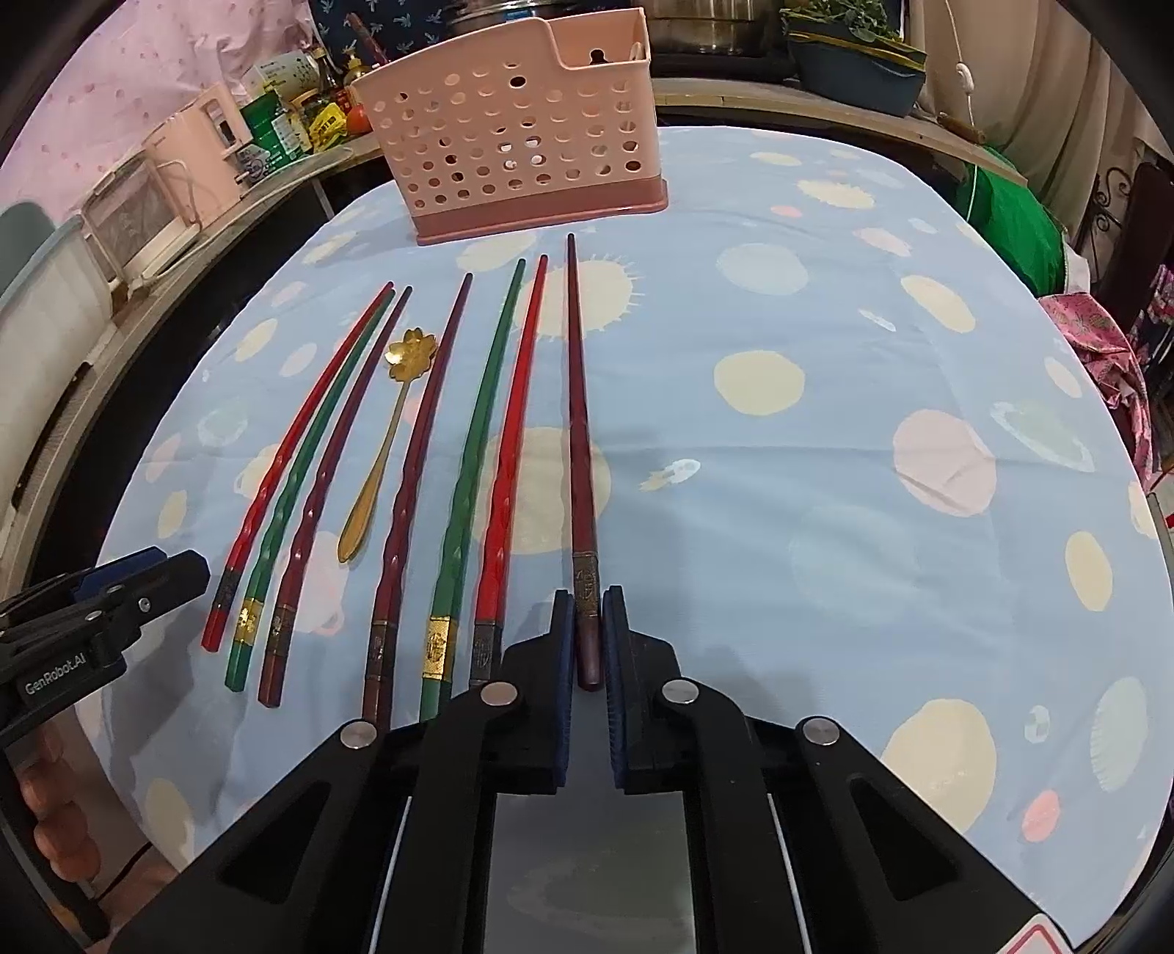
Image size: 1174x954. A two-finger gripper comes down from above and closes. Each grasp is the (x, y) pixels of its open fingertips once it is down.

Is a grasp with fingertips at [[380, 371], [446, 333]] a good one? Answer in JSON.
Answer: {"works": true}

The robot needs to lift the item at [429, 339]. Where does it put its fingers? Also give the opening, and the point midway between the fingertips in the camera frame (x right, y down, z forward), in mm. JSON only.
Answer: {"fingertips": [[350, 379], [484, 329]], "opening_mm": 73, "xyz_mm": [-85, -67, 201]}

